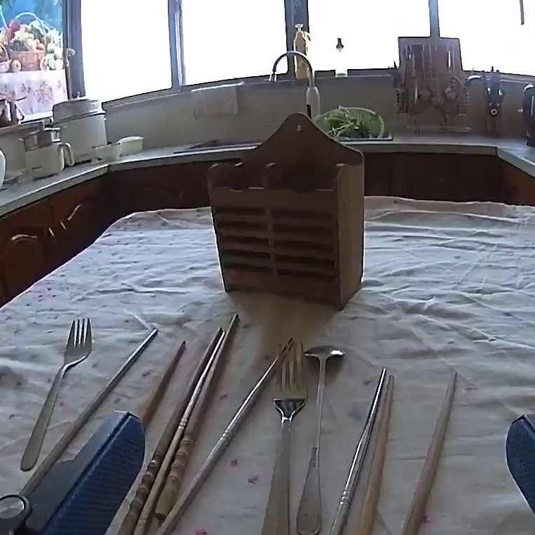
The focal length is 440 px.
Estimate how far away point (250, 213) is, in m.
0.427
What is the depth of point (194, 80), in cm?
205.1
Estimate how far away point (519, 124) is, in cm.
159.9
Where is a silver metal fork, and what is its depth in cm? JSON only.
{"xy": [77, 351], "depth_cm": 36.3}
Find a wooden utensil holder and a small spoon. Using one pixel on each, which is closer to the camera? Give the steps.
Wooden utensil holder: pixel (288, 208), depth ≈ 40.5 cm
Small spoon: pixel (308, 522), depth ≈ 20.4 cm
Compare the depths: 20.4 < 40.5
Closer: small spoon
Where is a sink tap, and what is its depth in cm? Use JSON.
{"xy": [312, 93], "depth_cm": 169.9}
